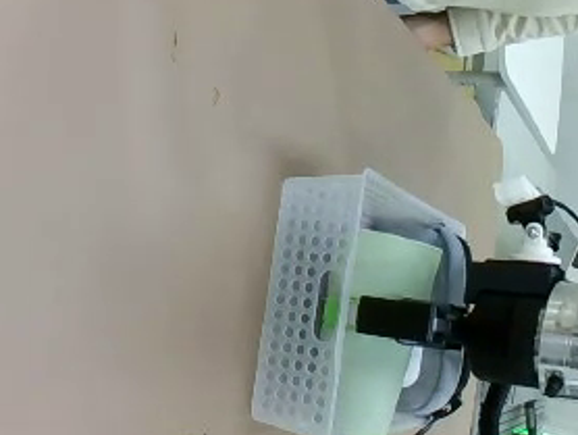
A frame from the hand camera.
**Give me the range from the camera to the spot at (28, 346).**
37.7 cm.

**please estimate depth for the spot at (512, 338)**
47.5 cm.

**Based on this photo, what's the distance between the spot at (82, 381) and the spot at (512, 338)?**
27.4 cm.

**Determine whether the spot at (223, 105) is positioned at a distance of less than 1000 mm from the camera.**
Yes.

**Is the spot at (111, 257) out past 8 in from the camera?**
Yes.

